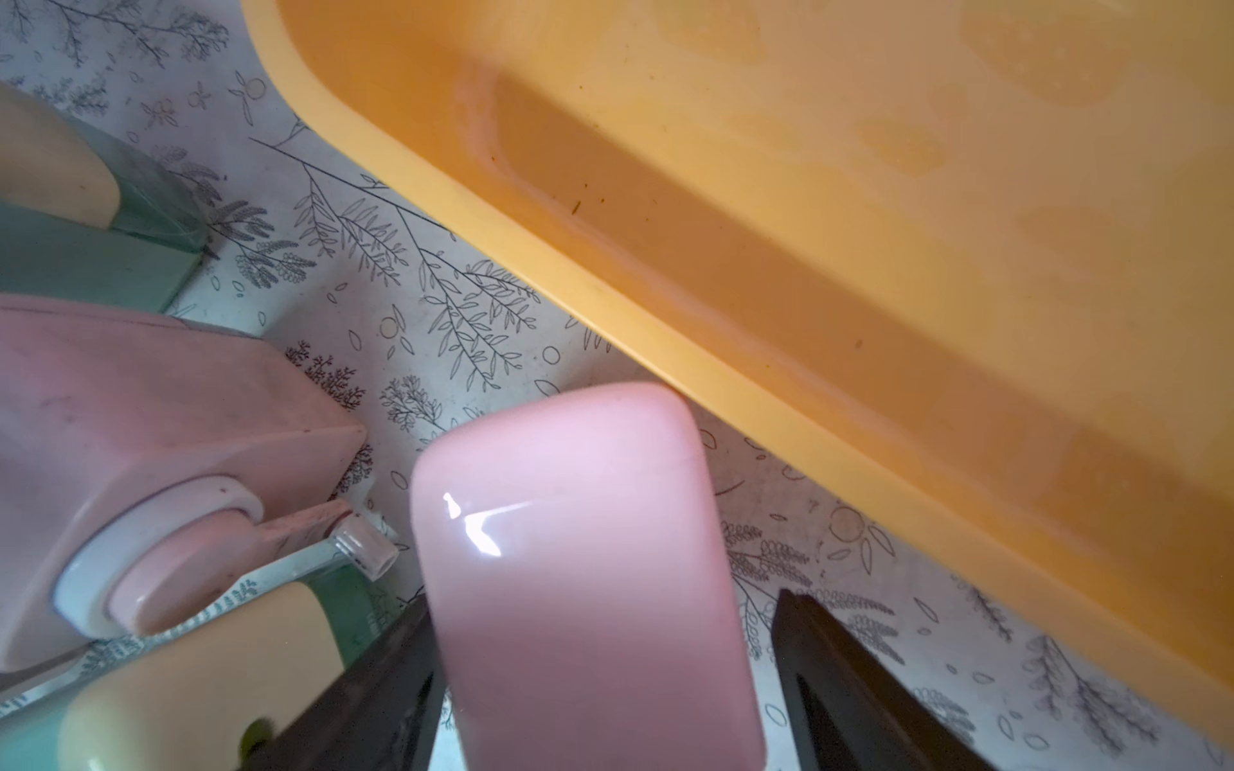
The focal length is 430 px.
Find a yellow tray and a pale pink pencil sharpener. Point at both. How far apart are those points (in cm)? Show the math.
Yellow tray: pixel (889, 215), depth ≈ 14.0 cm
Pale pink pencil sharpener: pixel (567, 525), depth ≈ 7.2 cm
Gap in the image plane ≈ 12.1 cm
Depth gap = 14.0 - 7.2 = 6.8 cm
Straight-line distance = sqrt(gap in the image plane^2 + depth gap^2) = sqrt(12.1^2 + 6.8^2) = 13.9 cm
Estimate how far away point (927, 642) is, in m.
0.135
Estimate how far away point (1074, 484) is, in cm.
13.0
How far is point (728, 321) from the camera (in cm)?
14.4
